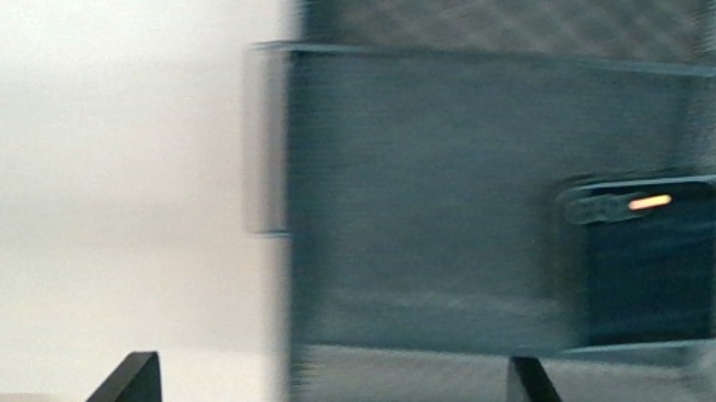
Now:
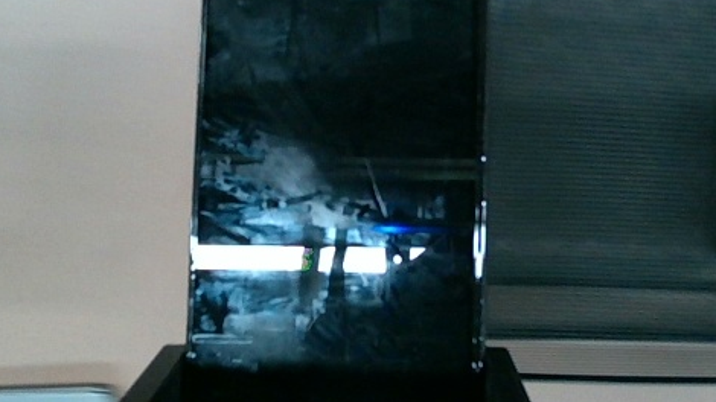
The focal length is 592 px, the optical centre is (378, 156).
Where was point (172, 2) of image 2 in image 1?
[65, 63]
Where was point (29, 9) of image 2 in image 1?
out of view
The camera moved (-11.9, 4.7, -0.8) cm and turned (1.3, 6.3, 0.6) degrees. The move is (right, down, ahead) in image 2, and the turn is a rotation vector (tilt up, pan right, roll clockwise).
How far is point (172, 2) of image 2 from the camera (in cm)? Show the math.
Match in image 1: (65, 63)
Lens distortion: small
Without the rotation = (65, 63) rotated by (-1.3, -6.3, -0.6) degrees = (-24, 75)
Shift in x = -24 − 172 = -196 px
Pixels from centre = -24 − 378 = -402 px
Depth = (focal length × move right − pixels from centre × move ahead) ÷ shift = (592 × (-11.9) − (-402) × (-0.8)) ÷ (-196) = (-7044.8 − 321.6) ÷ (-196) = -7366.4 ÷ (-196) = 37.6 cm
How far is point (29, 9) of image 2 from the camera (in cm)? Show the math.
Match in image 1: out of view, so can't triangulate
Estimated depth ≈ 36.4 cm
